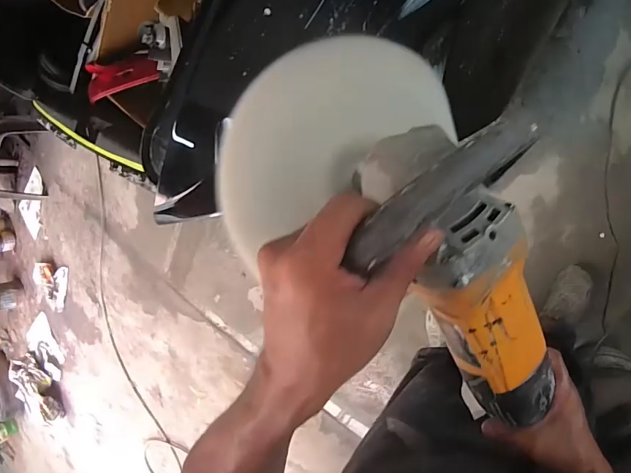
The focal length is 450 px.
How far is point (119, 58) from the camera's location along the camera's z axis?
3.316 feet

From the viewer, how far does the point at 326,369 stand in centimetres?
24.0

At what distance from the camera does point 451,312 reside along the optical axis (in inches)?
12.61

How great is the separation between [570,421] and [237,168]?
0.382 metres

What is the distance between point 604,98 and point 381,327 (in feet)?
4.126

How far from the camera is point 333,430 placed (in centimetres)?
159.3

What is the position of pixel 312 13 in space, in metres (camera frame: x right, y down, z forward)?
(-0.009, -0.190, 0.353)

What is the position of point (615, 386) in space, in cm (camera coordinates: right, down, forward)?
(73.0, 36.4, 88.6)

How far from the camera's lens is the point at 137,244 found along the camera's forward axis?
6.291 ft

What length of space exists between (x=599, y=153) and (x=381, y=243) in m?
1.176

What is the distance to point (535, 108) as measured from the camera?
3.973 ft

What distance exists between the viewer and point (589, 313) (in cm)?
108.4

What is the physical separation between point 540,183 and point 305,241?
117.1 centimetres

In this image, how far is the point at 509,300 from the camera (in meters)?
0.315

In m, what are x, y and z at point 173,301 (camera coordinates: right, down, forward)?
(-0.599, 0.258, 1.805)

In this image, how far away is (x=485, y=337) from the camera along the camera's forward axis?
32.6 cm
